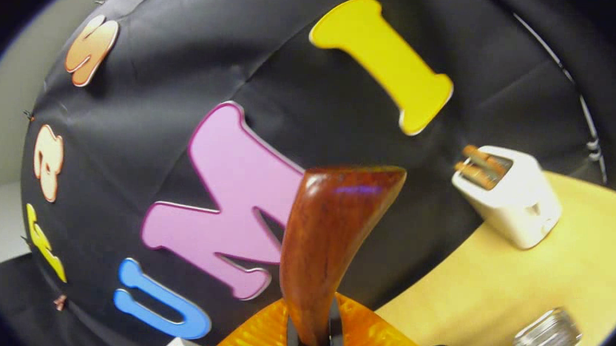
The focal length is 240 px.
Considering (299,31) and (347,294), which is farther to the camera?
(347,294)

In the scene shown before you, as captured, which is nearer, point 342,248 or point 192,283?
point 342,248

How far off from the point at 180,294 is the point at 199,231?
215 millimetres

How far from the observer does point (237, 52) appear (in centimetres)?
35.3

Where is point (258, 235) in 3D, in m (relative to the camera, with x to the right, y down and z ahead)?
(-0.090, 0.127, 0.407)

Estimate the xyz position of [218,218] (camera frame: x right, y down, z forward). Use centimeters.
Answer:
(-16.1, 9.0, 39.5)

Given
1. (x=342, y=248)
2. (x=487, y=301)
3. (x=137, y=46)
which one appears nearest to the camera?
(x=342, y=248)

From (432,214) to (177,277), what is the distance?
574mm

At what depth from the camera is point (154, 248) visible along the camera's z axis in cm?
39.7

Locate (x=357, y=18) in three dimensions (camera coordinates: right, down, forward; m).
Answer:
(0.088, -0.317, 0.332)

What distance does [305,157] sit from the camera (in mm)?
393

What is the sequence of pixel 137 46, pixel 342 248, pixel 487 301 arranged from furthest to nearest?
pixel 137 46 → pixel 487 301 → pixel 342 248

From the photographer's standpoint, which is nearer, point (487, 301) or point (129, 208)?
point (487, 301)

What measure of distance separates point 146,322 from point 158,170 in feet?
1.741

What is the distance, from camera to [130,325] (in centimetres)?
43.3

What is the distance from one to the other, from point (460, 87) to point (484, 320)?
0.513m

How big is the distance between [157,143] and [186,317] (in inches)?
18.90

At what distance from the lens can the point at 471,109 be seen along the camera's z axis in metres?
0.399

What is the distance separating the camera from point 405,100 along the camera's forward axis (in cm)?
38.5

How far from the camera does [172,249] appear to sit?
40.0cm

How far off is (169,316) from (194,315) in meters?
0.088

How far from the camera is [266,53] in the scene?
0.356 metres

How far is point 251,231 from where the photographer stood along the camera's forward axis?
405 millimetres
